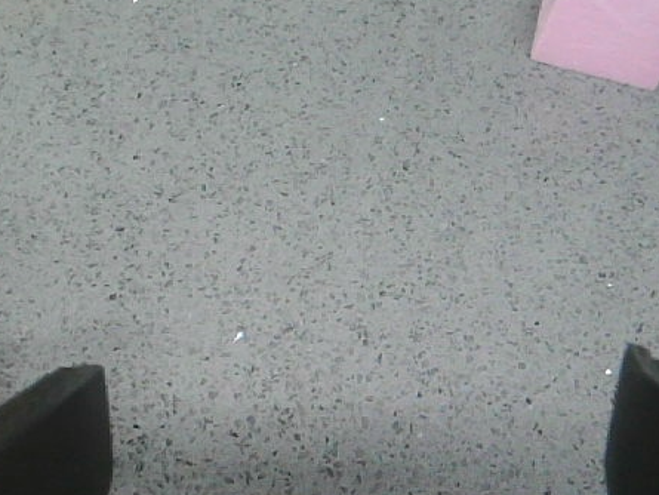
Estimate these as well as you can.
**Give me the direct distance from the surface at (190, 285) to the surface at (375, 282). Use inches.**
About 3 in, straight-line.

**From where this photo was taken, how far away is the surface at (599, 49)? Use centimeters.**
Estimated at 34 cm.

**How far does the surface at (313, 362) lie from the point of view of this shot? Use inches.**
Depth: 11 in.

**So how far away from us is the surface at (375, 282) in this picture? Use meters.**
Close to 0.29 m.

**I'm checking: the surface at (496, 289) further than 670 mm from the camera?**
no

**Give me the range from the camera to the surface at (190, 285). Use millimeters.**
Approximately 284 mm.

